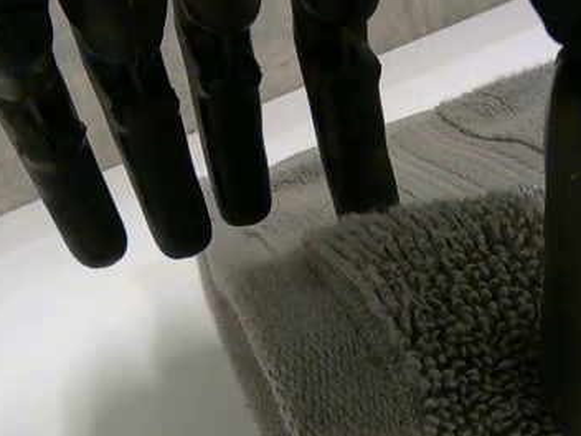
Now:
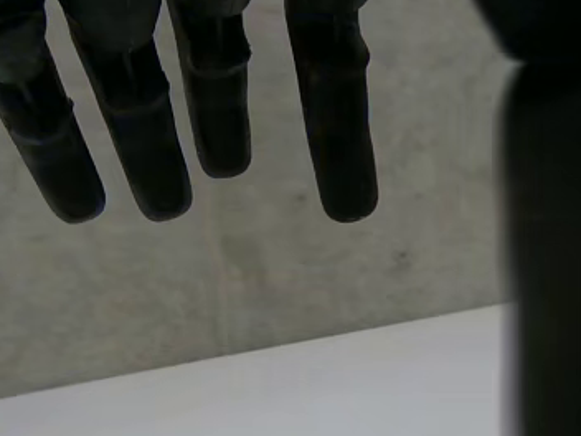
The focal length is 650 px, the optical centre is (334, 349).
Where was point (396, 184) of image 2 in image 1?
out of view
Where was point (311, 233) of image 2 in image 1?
out of view
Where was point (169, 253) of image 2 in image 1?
out of view
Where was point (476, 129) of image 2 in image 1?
out of view
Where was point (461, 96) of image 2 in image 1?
out of view
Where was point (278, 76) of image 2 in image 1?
out of view
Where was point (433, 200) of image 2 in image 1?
out of view
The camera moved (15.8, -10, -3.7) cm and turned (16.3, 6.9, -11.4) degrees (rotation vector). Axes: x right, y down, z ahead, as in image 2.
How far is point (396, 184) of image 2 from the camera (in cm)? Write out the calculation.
Same point in image 1: out of view, so can't triangulate
Depth ≈ 71.5 cm
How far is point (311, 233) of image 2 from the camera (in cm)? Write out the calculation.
Same point in image 1: out of view, so can't triangulate
Depth ≈ 69.1 cm
